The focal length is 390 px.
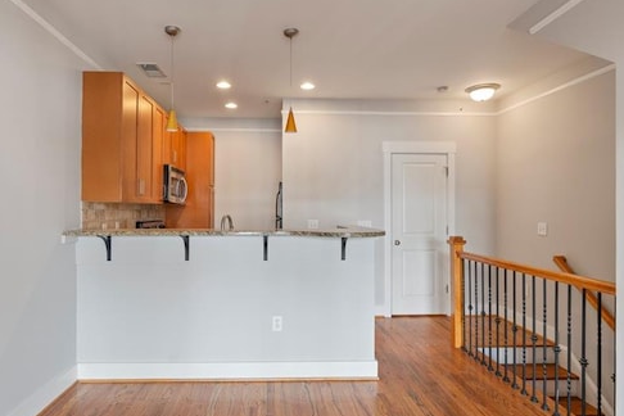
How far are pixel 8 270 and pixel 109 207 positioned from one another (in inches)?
58.8

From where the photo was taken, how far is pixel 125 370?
2.73m

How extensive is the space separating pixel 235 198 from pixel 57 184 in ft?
10.6

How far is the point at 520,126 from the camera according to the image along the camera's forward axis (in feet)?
14.9

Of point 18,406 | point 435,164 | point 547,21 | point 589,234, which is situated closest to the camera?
point 18,406

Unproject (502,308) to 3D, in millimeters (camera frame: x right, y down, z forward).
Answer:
(2258, 1205, 4861)

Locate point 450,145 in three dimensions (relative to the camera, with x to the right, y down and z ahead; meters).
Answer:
(1.66, -0.76, 4.89)

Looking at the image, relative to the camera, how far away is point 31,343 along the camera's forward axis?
219 cm

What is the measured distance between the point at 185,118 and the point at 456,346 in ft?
14.3

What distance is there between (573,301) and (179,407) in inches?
142

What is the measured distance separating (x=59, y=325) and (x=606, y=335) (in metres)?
4.34

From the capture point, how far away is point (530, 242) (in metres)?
4.41

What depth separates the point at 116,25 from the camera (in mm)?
2622

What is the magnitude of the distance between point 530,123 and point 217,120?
12.8ft

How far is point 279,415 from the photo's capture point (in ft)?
7.75

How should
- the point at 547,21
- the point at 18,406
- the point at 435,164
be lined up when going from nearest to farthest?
the point at 18,406, the point at 547,21, the point at 435,164

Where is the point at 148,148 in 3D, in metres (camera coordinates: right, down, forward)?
(-1.53, -0.55, 3.47)

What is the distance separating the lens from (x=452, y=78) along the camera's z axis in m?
4.01

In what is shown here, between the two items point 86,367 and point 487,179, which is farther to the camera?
point 487,179

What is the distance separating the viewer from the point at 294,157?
4654 millimetres

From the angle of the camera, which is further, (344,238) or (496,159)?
(496,159)

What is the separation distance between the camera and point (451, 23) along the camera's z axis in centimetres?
283

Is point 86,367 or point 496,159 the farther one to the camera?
point 496,159
